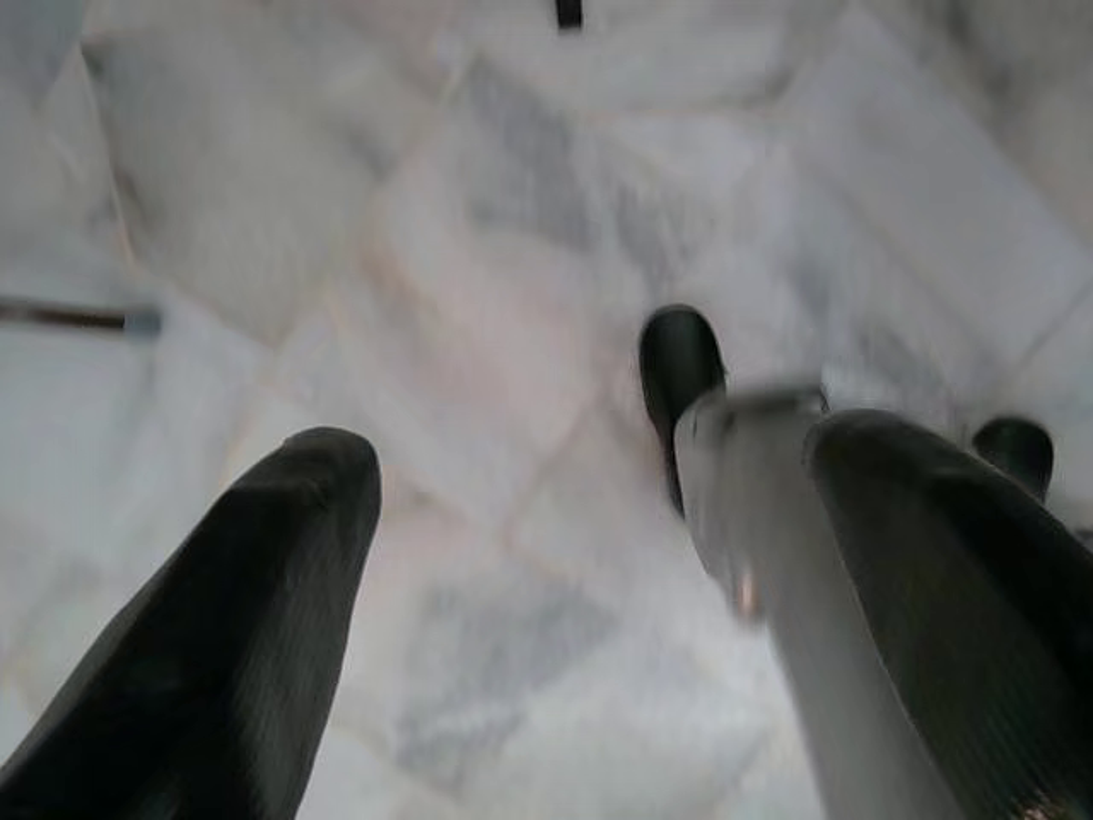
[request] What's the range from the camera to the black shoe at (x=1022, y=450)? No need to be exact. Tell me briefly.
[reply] Roughly 585 mm from the viewpoint.
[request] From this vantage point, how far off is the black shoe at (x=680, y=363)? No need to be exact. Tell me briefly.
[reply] 586 mm from the camera.
